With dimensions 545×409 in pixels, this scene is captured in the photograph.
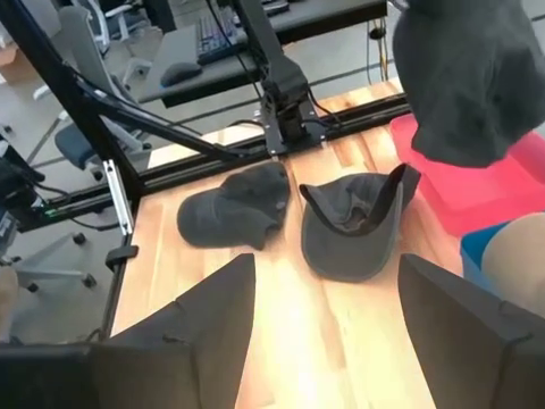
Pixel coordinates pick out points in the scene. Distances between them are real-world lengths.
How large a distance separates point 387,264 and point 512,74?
0.285 meters

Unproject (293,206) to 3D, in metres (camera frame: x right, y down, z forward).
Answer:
(0.040, 0.003, 0.668)

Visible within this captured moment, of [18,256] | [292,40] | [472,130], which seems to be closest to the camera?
[472,130]

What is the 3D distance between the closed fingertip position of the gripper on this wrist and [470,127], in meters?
0.374

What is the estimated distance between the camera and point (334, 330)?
1.563 ft

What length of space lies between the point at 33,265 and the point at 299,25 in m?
1.856

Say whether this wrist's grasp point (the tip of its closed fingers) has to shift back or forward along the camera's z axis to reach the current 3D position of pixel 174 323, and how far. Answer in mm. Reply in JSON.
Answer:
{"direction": "back", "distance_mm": 43}

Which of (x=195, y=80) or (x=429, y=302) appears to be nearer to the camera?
(x=429, y=302)

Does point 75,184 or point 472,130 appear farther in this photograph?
point 75,184

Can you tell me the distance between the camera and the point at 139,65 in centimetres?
345.3

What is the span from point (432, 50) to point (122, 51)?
3943mm

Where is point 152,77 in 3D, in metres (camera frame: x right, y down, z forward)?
(-0.365, -0.389, 1.154)

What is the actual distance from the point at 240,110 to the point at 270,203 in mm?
2288

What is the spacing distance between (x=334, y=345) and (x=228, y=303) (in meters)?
0.426

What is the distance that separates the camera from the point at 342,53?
311.9 centimetres

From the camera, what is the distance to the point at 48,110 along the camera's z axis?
3.810 m

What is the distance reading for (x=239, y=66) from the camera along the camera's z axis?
1056 millimetres

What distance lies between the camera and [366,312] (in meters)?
0.480

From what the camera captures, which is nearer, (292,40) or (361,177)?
(361,177)

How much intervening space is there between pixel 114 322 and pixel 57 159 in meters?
2.896

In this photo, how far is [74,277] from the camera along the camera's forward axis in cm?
187.1

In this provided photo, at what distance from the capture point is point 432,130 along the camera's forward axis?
424 mm

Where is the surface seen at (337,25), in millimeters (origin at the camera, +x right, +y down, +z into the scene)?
(180, -487, 991)

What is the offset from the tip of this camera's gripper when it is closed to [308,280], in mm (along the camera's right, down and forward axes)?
(37, 93, 436)

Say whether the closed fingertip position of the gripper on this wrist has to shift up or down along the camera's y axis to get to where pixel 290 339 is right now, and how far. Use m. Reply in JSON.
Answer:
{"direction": "down", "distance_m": 0.159}

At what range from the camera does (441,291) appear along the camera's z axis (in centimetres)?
7.9

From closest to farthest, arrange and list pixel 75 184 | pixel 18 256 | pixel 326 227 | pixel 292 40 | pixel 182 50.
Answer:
pixel 326 227 → pixel 292 40 → pixel 182 50 → pixel 18 256 → pixel 75 184
